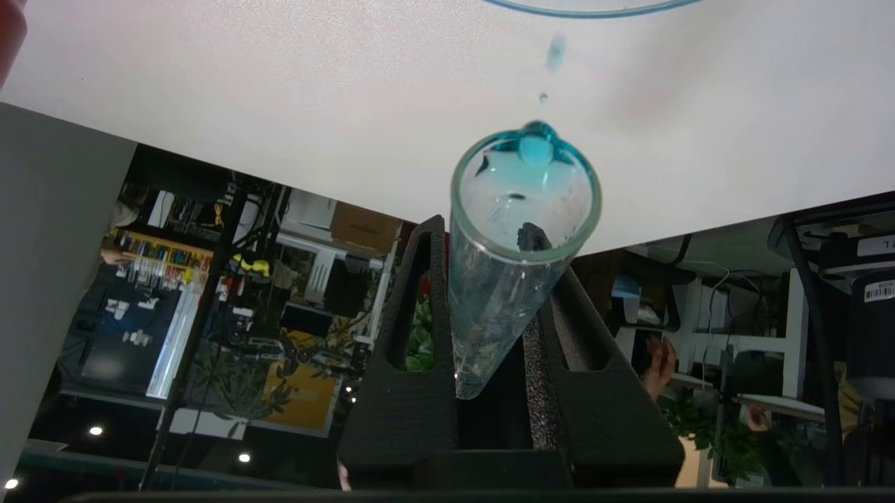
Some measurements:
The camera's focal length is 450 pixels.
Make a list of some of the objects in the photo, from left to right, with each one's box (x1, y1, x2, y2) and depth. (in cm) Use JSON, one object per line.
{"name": "green potted plant", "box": [194, 344, 294, 437], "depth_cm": 285.2}
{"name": "cardboard box", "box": [331, 202, 401, 256], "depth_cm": 251.7}

